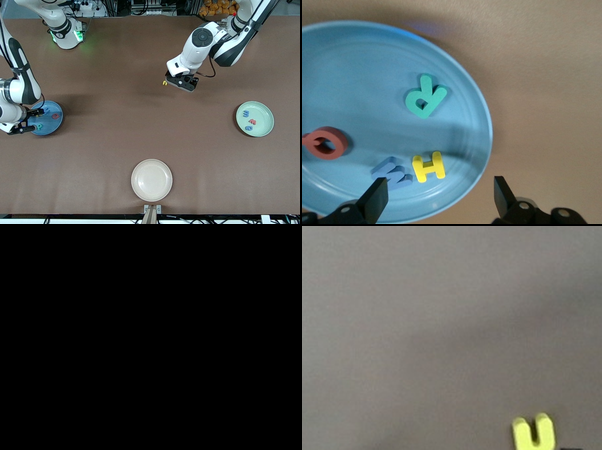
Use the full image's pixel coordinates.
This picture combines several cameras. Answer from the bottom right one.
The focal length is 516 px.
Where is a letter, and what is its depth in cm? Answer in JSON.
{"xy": [532, 442], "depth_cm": 31.7}
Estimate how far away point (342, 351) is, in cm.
30.2
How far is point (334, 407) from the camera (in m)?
0.306
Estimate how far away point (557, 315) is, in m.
0.314
